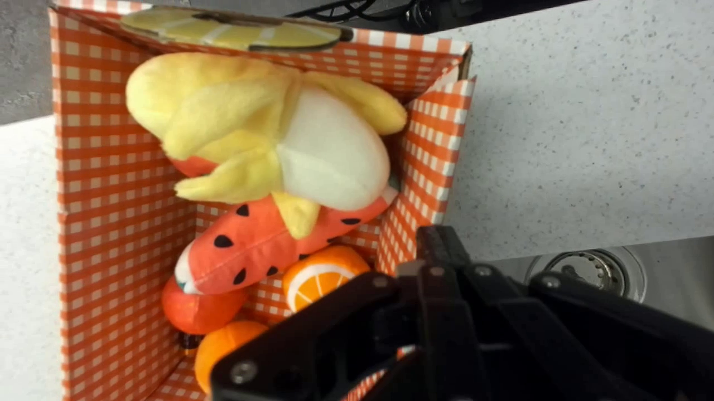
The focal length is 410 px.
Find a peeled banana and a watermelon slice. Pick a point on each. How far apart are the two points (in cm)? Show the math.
Peeled banana: at (334, 151), depth ~ 18.2 cm
Watermelon slice: at (250, 244), depth ~ 23.0 cm
Difference in the image plane ~ 6.9 cm
Depth difference = 23.0 - 18.2 = 4.8 cm
Distance = sqrt(difference in the image plane**2 + depth difference**2) = sqrt(6.9**2 + 4.8**2) = 8.4 cm
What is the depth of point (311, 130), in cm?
18.1
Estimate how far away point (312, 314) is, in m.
0.105
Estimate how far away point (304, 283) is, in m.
0.245
